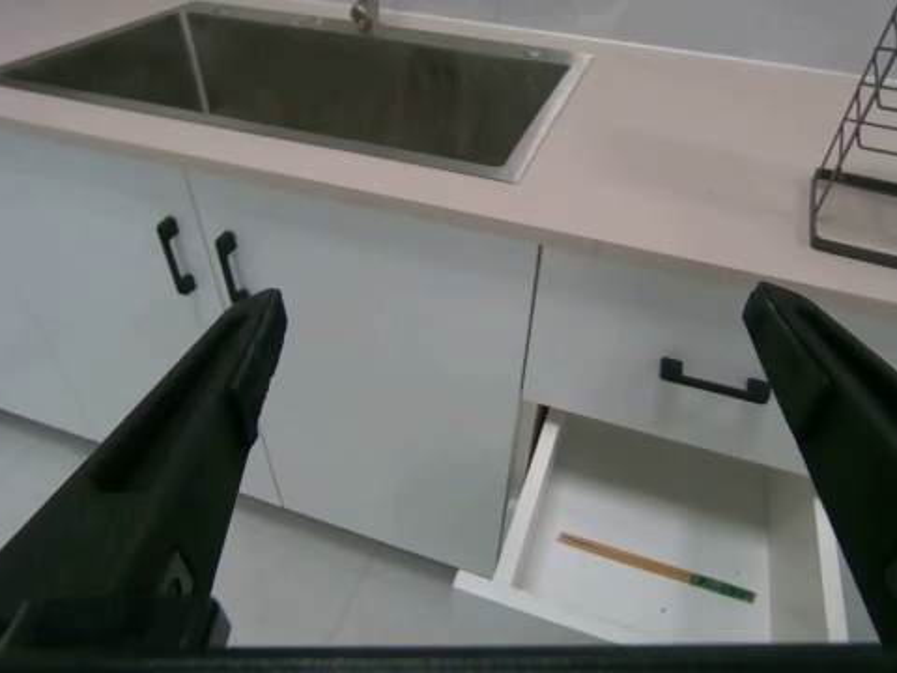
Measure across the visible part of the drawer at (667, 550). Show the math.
Real span ~ 32.6 cm
Endpoints: (515, 517), (840, 589)
Apparent span = sqrt((840 - 515)**2 + (589 - 517)**2) = 333 px
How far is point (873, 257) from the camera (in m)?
0.52
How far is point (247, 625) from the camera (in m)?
0.99
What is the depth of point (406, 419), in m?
0.78
